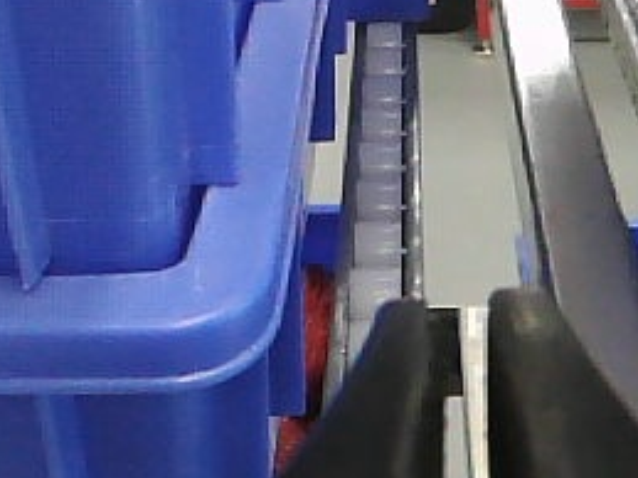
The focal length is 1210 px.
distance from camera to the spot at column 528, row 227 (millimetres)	558
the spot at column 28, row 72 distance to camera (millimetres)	233
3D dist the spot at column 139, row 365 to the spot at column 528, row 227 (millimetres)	356
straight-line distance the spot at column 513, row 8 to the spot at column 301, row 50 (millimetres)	402
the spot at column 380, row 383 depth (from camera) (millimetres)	91
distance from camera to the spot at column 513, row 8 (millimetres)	698
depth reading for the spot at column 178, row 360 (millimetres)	226
